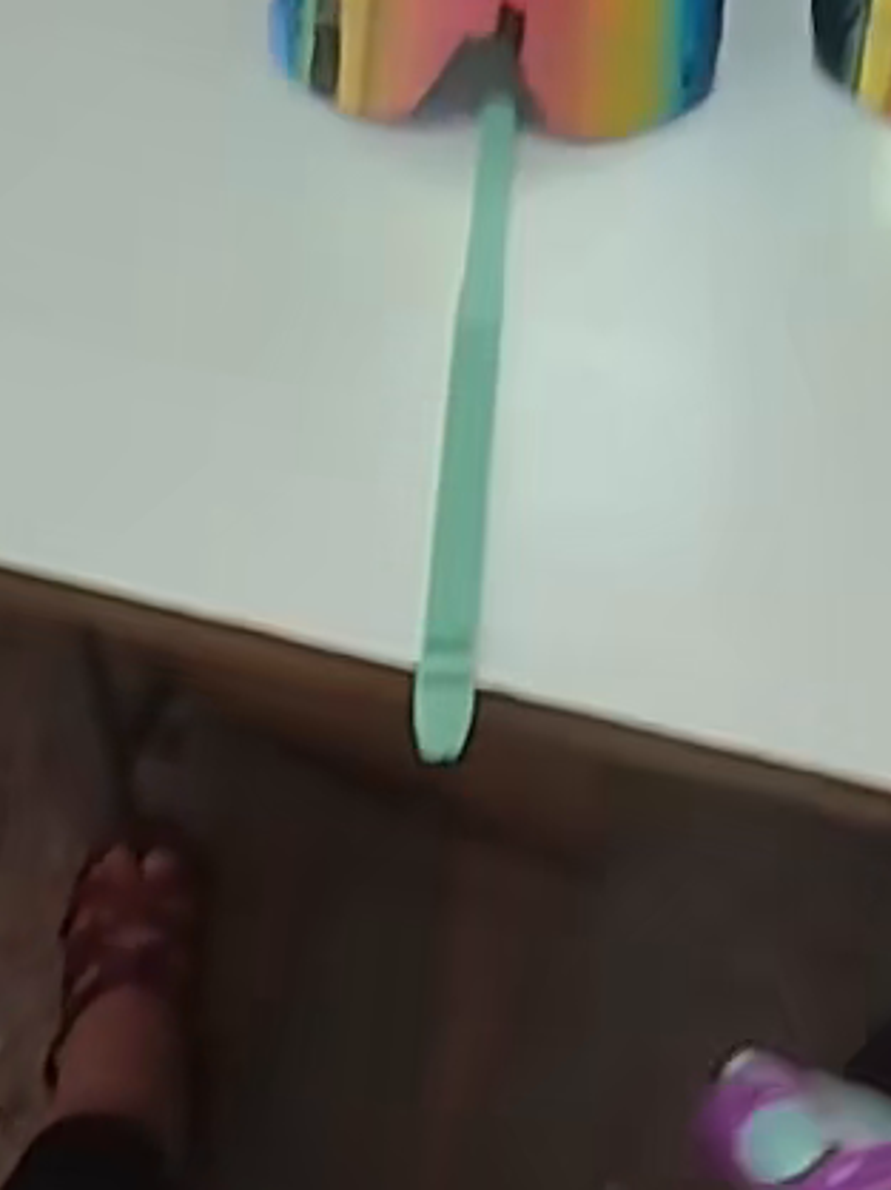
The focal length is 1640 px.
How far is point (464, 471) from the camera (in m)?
0.397
